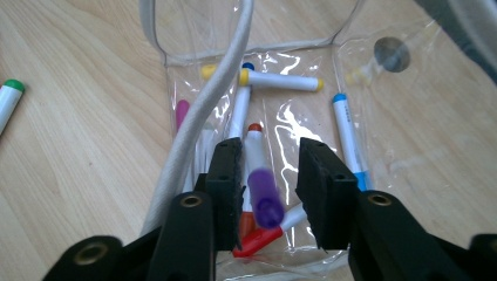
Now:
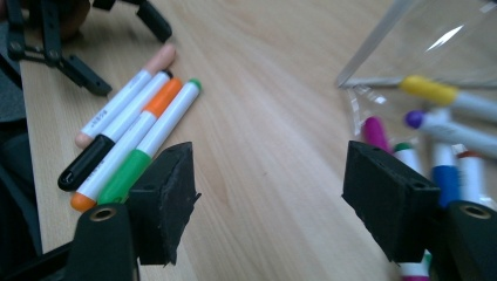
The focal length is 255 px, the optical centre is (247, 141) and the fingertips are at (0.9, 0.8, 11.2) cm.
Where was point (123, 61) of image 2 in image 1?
out of view
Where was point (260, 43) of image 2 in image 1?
[89, 18]
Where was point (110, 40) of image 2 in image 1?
out of view
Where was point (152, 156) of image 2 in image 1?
out of view
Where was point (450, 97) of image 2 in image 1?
[246, 78]
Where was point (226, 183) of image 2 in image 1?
[57, 176]
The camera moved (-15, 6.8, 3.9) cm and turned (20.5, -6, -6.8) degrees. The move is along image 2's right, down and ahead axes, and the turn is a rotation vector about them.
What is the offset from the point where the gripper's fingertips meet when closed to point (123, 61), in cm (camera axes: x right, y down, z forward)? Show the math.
Match in image 1: out of view, so can't triangulate
Estimated depth ≈ 26.9 cm
Right of the camera = (x - centre x) · depth / focal length = (123 - 247) · 26.9 / 255 = -13.1 cm
Down from the camera = (y - centre y) · depth / focal length = (61 - 141) · 26.9 / 255 = -8.4 cm
From the fingertips = (right, down, depth) - fingertips = (-13.1, -8.4, 26.9) - (0.9, 0.8, 11.2) = (-14.0, -9.2, 15.7) cm
If I closed now, would that point be between the fingertips? no
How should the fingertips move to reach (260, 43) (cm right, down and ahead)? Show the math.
Match in image 1: (89, 18)
Lens distortion: small
Corrected for the turn = (89, 18) rotated by (-20.5, 6, 6.8) degrees = (146, 108)
Parallax in x = 146 - 260 = -114 px
Pixels from centre = 146 - 247 = -101 px
Depth = (focal length · move right - pixels from centre · move ahead) / parallax = (255 · (-15) - (-101) · 3.9) / (-114) = (-3825 - (-393.9)) / (-114) = -3431.1 / (-114) = 30.1 cm
Right of the camera = (x - centre x) · depth / focal length = (260 - 247) · 30.1 / 255 = 1.5 cm
Down from the camera = (y - centre y) · depth / focal length = (43 - 141) · 30.1 / 255 = -11.6 cm
From the fingertips = (right, down, depth) - fingertips = (1.5, -11.6, 30.1) - (0.9, 0.8, 11.2) = (0.6, -12.4, 18.9) cm
If I closed now, would that point be between the fingertips? no
